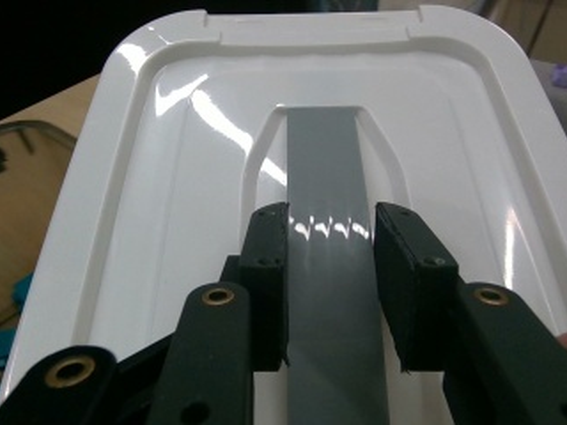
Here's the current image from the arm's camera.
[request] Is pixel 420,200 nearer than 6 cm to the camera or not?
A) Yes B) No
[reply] B
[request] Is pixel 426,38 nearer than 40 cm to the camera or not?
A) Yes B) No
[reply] A
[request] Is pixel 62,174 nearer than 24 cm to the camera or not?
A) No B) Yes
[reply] A
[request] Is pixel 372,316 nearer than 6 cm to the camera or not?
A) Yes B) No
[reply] B
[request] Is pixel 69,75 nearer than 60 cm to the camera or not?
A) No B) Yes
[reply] A
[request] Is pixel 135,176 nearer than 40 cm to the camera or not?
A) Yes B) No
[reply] A
